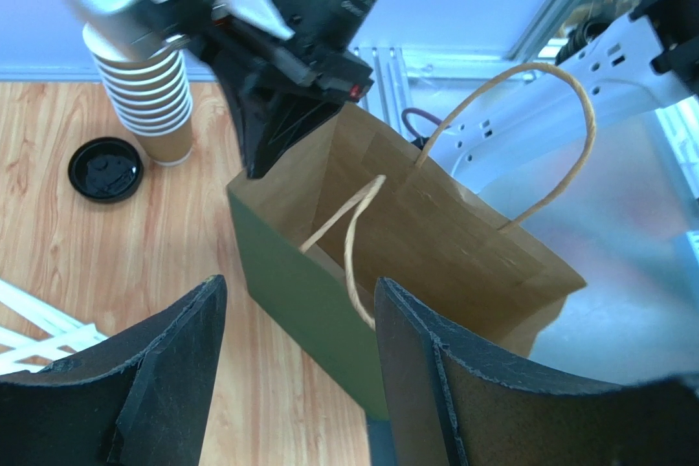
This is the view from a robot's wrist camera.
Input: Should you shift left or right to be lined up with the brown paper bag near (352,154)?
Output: right
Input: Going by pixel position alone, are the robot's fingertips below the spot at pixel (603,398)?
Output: no
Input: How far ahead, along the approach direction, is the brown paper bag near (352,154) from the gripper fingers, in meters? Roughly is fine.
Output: 0.21
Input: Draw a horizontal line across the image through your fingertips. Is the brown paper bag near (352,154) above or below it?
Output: above
